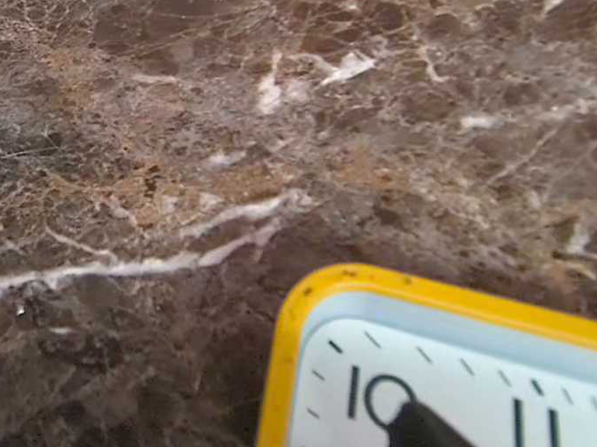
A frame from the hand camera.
What depth would a depth sensor at the camera report for the spot at [550, 208]? Answer in cm.
Answer: 20.2 cm.
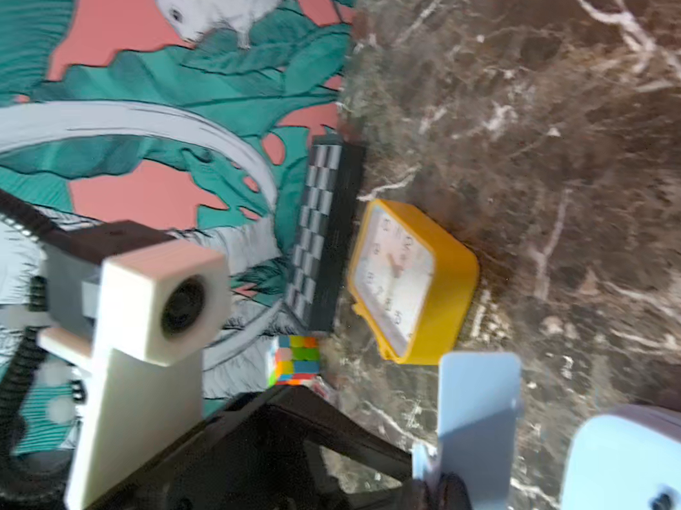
What depth would a depth sensor at the camera report for the spot at [148, 322]? Answer in cm.
Answer: 14.1 cm.
